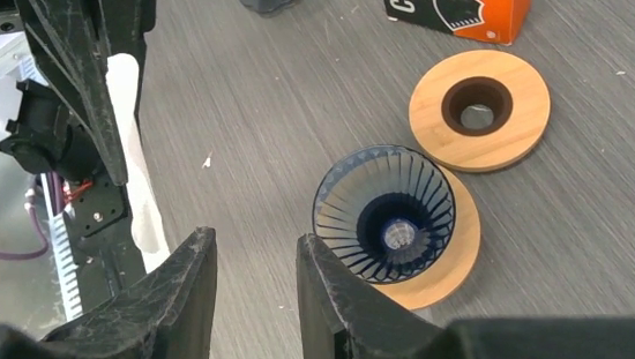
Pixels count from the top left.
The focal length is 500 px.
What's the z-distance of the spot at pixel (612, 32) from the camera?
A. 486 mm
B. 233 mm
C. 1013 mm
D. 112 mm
A
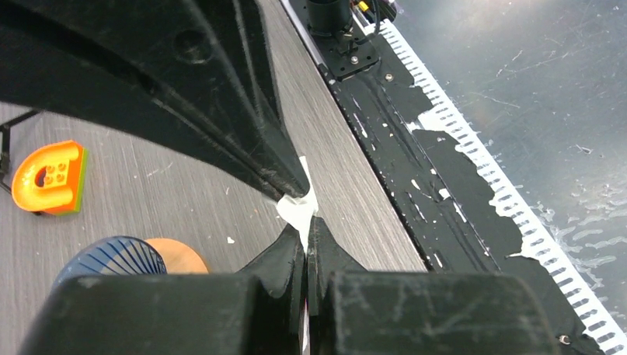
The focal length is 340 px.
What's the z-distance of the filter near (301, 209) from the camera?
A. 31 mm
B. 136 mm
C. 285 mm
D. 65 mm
B
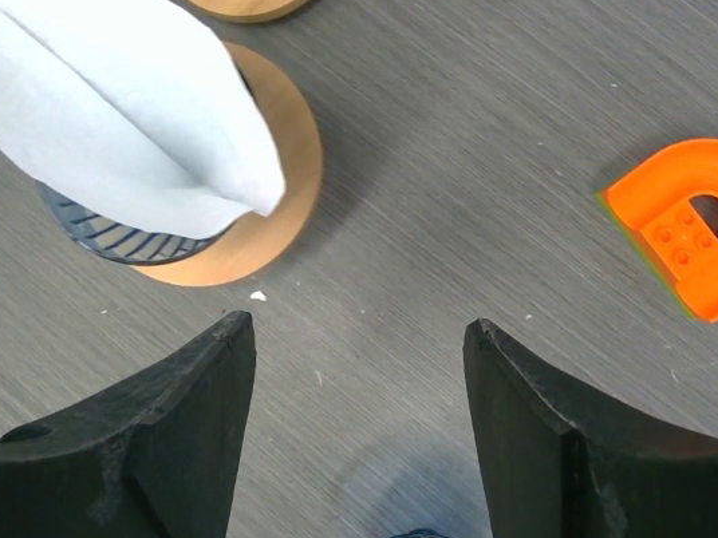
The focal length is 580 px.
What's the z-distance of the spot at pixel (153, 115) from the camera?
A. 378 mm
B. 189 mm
B
